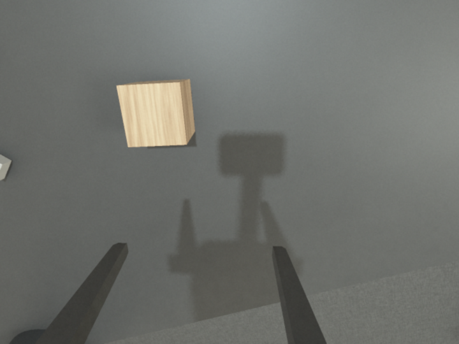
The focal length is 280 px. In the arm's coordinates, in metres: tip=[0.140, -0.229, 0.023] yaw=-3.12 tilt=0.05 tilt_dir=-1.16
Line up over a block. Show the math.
Block: pixel (157, 112)
Going straight down, the gripper lands at: (219, 152)
Offset right in the image ≈ -0.035 m
Offset up in the image ≈ 0.036 m
Image right, in the arm's axes = (cos(yaw), sin(yaw)) = (cos(-3.12), sin(-3.12)) = (-1.000, -0.022)
Image up, in the arm's axes = (-sin(yaw), cos(yaw)) = (0.022, -1.000)
Move = offset right * image right + offset up * image up = -0.035 * (-1.000, -0.022) + 0.036 * (0.022, -1.000) = (0.036, -0.035) m
Goal = tip + move = (0.140, -0.229) + (0.036, -0.035) = (0.176, -0.264) m
Distance to move = sqrt(0.036^2 + (-0.035)^2) = 0.050 m
Lined up to begin with (within 0.02 m)? 0.050 >= 0.02, so no
